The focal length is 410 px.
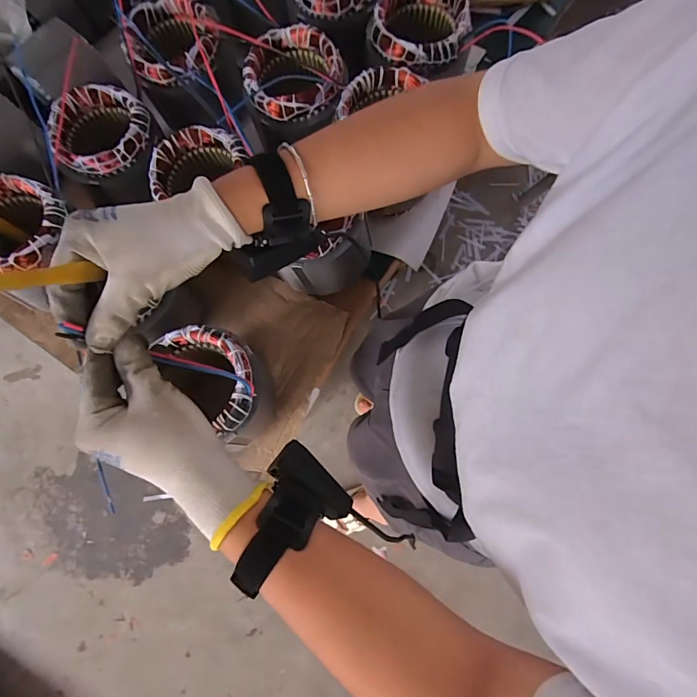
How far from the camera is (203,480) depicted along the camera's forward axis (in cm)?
27.1

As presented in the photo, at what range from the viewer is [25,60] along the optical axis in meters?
0.617

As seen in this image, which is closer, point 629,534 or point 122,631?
point 629,534

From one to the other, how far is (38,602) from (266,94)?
5.051ft

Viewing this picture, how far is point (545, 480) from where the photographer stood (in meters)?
0.217

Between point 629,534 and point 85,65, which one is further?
point 85,65

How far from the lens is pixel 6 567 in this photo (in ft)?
4.144

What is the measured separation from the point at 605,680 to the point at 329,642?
13.9cm

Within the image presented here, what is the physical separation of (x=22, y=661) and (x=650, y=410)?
1.741 meters

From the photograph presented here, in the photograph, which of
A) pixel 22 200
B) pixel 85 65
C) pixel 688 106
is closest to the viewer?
pixel 688 106

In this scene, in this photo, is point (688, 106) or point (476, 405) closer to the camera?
point (688, 106)

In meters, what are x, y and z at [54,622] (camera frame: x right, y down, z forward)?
(-0.882, 0.821, 1.235)

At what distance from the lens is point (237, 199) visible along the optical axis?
10.81 inches

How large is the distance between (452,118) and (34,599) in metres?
1.661

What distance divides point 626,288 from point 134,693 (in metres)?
1.636

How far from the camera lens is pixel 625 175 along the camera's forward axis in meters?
0.234

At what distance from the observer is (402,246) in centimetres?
65.3

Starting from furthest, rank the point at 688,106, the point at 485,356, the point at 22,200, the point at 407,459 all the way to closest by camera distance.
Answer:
the point at 22,200, the point at 407,459, the point at 485,356, the point at 688,106

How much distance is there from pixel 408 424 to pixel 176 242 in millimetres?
258

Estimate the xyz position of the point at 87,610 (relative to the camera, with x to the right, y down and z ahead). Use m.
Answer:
(-0.797, 0.798, 1.260)

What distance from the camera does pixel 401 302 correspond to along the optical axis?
4.804 ft

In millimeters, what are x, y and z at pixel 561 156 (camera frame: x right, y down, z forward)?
(140, -127, 270)

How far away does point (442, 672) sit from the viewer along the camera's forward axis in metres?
0.235
